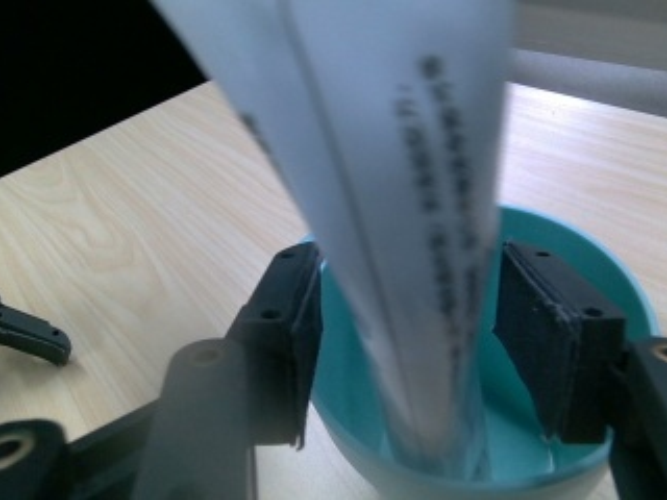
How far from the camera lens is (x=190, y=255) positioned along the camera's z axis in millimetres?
315

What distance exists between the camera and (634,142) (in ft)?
1.000

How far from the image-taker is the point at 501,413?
189 mm

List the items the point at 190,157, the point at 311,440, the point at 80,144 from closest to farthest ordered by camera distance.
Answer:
the point at 311,440 < the point at 190,157 < the point at 80,144

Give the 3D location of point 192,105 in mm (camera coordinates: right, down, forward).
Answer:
(-152, -158, 507)

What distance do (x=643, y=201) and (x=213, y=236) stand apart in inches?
11.07

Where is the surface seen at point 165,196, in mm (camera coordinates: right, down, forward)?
(-135, -43, 378)

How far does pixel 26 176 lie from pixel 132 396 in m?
0.325

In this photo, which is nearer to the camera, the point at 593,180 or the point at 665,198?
the point at 665,198

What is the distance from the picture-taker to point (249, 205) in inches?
13.55

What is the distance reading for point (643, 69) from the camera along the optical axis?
120.0 cm

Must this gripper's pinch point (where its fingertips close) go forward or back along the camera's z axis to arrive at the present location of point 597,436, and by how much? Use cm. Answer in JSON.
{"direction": "back", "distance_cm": 4.2}

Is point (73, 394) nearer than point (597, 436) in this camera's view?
No

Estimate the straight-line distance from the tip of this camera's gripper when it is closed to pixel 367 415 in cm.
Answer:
7.7

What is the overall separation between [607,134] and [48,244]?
1.402ft

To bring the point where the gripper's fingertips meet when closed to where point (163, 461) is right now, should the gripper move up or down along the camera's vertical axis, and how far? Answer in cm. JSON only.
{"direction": "down", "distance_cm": 1.6}

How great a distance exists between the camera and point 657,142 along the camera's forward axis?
0.982ft

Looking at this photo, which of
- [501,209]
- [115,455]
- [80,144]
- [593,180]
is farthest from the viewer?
[80,144]

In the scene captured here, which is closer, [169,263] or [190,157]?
[169,263]

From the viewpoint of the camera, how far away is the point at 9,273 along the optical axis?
0.343 metres

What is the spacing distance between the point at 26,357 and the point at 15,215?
0.595ft

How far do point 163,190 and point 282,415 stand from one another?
34.6 centimetres

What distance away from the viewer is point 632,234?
24.5 centimetres

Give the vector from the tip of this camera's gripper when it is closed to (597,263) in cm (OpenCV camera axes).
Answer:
(5.4, -0.3, 0.6)

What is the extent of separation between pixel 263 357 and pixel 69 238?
346mm

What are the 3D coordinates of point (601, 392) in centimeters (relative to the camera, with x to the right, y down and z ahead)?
(4.2, 2.2, 6.7)

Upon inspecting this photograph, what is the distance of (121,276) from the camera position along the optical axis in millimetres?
315
